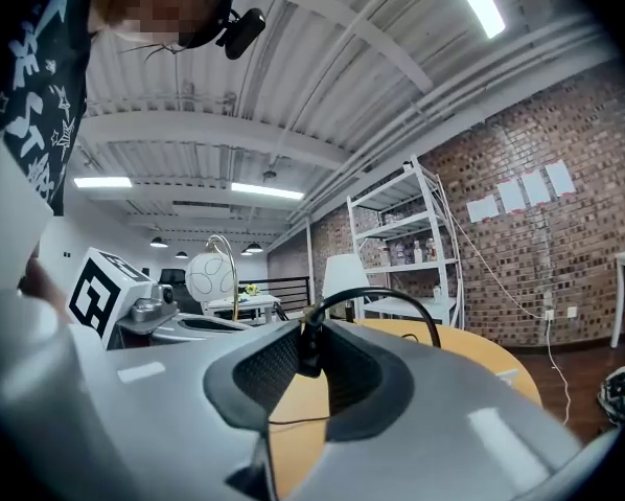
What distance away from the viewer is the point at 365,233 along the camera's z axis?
1.587 metres

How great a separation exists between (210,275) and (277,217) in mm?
3909

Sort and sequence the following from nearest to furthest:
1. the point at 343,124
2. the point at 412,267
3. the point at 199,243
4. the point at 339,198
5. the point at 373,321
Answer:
1. the point at 373,321
2. the point at 412,267
3. the point at 343,124
4. the point at 339,198
5. the point at 199,243

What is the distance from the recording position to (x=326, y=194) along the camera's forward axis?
2.670 m

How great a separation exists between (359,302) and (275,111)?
2.322 m

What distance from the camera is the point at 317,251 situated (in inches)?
137.48

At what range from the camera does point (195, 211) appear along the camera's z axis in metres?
2.924

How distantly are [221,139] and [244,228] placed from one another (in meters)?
3.276

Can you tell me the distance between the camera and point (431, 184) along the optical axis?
1249 mm

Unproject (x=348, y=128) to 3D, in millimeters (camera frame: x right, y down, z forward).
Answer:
(454, -1556, 1660)

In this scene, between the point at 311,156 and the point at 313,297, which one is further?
the point at 313,297

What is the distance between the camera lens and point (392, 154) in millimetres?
1746

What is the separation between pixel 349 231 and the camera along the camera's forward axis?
2588 millimetres

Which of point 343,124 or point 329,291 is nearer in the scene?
point 329,291

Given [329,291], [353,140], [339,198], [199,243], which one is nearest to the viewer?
[329,291]

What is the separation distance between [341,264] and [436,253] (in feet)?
3.247

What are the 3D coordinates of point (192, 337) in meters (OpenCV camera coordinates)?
(-0.097, 0.071, 0.101)

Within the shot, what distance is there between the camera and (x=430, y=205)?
0.983m

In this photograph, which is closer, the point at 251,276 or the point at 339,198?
the point at 339,198

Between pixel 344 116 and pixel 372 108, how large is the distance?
0.344 meters

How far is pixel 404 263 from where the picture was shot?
51.47 inches

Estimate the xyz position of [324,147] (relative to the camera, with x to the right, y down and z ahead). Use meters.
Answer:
(0.155, -1.355, 1.847)

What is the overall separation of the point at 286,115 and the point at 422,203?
6.007ft
